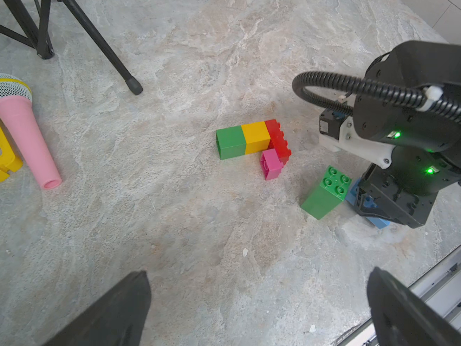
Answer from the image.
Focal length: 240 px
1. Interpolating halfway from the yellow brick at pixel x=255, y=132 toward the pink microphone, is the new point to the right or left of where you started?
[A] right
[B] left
B
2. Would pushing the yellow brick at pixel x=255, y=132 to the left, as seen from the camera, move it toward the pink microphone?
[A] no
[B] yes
B
